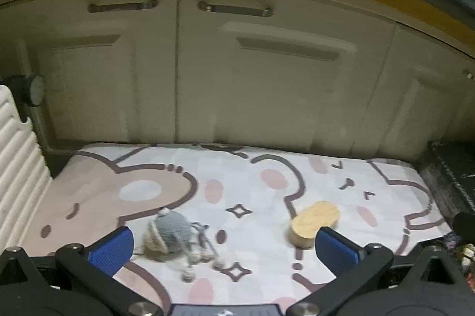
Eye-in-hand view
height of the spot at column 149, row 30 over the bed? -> Its height is 20.6 cm.
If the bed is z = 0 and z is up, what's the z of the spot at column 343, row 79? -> It's 15.8 cm up.
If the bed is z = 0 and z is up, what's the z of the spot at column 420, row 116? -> It's 11.8 cm up.
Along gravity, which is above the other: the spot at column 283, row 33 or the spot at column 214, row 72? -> It's the spot at column 283, row 33.
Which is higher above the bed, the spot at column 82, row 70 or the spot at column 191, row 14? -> It's the spot at column 191, row 14.
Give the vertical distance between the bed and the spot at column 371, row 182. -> Its height is 0.0 cm.
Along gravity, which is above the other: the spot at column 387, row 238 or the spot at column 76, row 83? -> The spot at column 76, row 83 is higher.
